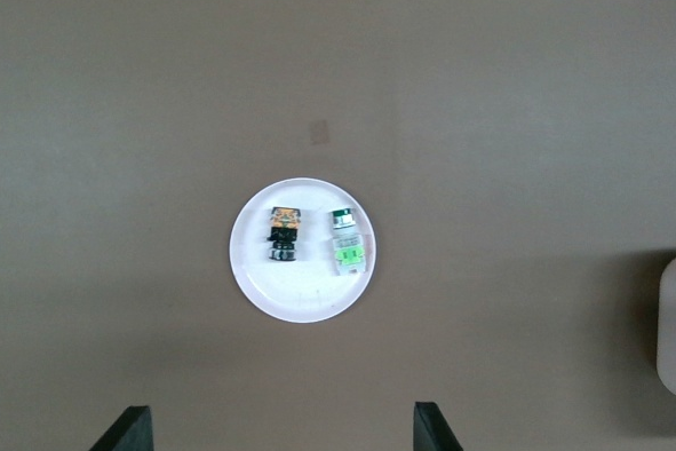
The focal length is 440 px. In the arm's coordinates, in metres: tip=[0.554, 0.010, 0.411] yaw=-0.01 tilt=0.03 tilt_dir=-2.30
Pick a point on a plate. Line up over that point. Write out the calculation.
Plate: at (303, 290)
Going straight down, the gripper lands at: (313, 257)
Offset right in the picture ≈ -0.014 m
Offset up in the picture ≈ -0.042 m
Picture right, in the arm's axes = (cos(yaw), sin(yaw)) = (cos(-0.01), sin(-0.01)) = (1.000, -0.010)
Picture up, in the arm's axes = (-sin(yaw), cos(yaw)) = (0.010, 1.000)
Move = offset right × picture right + offset up × picture up = -0.014 × (1.000, -0.010) + (-0.042) × (0.010, 1.000) = (-0.014, -0.042) m
Target = tip + move = (0.554, 0.010) + (-0.014, -0.042) = (0.540, -0.032) m
Distance to move = √((-0.014)² + (-0.042)²) = 0.044 m
Already lined up (within 0.02 m)? 0.044 ≥ 0.02, so no
